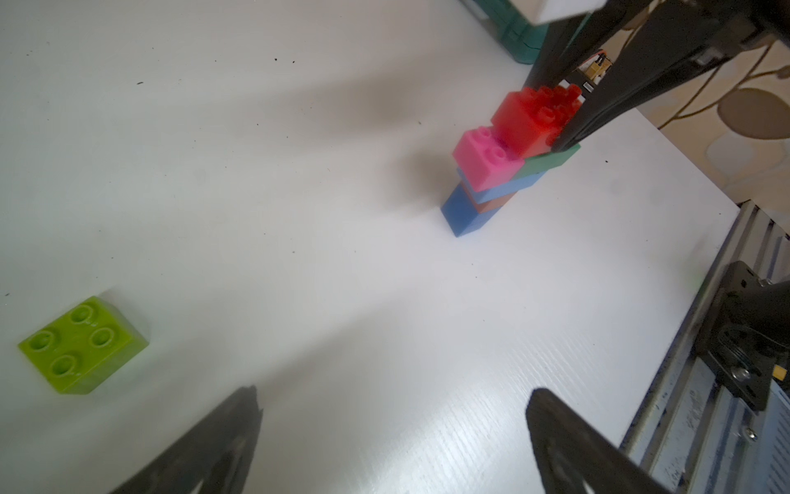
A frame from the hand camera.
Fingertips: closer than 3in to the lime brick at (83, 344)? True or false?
false

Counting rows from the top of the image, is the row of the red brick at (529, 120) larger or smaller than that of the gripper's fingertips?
smaller

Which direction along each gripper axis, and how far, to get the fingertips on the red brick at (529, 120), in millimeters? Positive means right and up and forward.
79, 76, 112

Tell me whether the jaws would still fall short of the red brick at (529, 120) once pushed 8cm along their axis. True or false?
true

